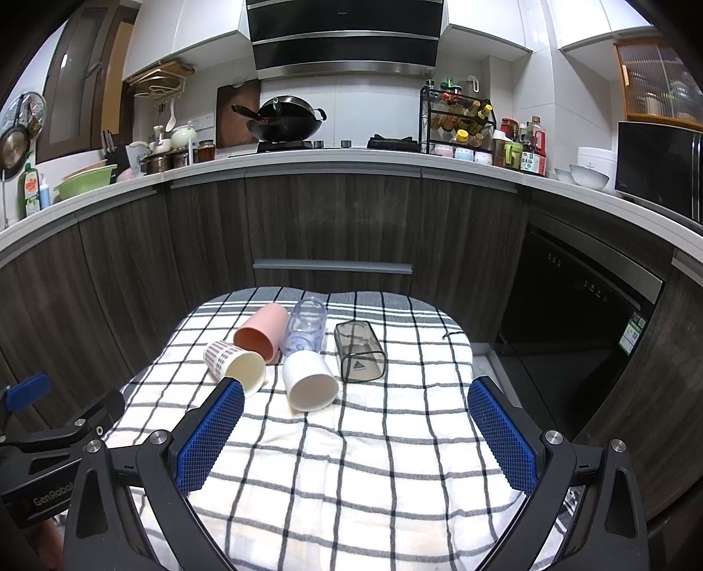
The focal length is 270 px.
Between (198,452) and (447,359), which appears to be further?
(447,359)

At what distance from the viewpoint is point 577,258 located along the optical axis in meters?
0.54

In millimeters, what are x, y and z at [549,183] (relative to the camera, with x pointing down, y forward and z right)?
(-350, 592, 573)

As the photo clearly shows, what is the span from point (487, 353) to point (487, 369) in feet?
0.26

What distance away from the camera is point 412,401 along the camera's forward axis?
365 mm

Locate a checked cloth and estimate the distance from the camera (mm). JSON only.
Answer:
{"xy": [387, 460], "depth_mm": 280}

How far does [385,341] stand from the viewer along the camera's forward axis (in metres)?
0.49

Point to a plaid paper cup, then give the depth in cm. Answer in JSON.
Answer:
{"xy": [231, 362], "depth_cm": 32.7}

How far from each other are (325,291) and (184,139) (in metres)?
1.16

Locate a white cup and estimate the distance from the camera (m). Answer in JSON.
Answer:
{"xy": [309, 380], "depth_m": 0.323}

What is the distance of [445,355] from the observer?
45.1cm

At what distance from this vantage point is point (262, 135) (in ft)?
3.07

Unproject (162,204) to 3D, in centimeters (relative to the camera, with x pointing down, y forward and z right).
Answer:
(-39.0, 82.9, -76.7)

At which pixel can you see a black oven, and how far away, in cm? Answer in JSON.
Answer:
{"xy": [571, 325], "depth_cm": 56.5}

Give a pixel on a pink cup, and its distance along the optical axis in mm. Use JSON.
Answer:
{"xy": [261, 331], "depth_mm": 391}

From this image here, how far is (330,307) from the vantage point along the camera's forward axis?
0.59 meters

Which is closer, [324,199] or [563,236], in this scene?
[563,236]

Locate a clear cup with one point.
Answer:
(305, 327)

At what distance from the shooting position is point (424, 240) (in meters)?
0.90

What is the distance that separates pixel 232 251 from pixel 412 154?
0.73 metres

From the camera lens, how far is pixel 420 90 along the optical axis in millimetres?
1048

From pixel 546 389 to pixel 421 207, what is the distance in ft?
2.34

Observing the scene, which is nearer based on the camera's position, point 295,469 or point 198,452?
point 198,452
